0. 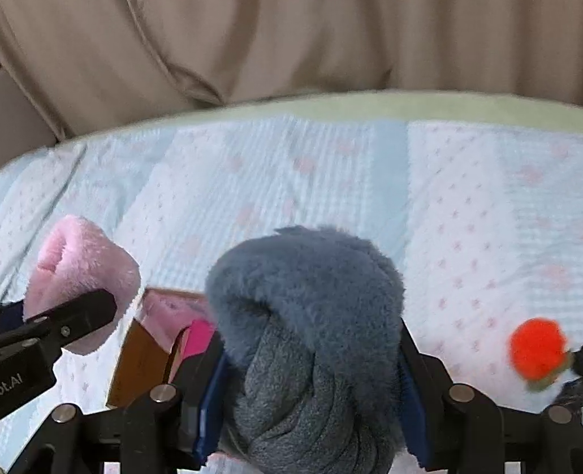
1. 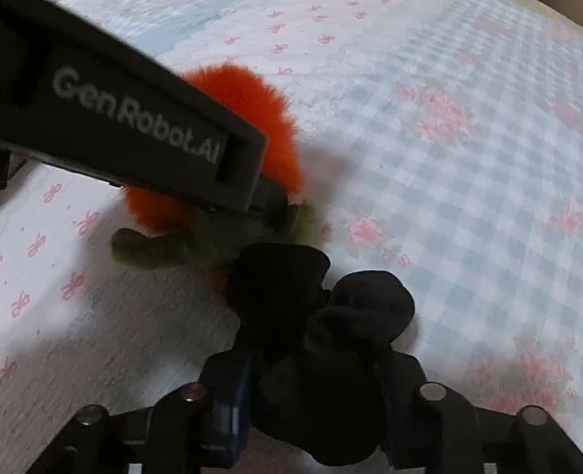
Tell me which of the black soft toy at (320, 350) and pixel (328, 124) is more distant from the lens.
pixel (328, 124)

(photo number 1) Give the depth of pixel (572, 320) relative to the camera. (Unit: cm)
10.7 cm

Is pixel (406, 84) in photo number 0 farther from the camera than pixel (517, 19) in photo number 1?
yes

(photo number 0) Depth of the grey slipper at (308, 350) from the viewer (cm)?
8.3 cm

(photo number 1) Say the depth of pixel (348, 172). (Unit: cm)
15.7 cm

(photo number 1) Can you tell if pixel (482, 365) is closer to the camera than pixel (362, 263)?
yes

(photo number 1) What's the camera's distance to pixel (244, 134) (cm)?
8.0 cm

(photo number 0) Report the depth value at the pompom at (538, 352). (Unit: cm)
28.3 cm

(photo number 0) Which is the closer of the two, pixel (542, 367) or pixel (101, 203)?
pixel (542, 367)

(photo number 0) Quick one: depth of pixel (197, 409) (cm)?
6.9 cm

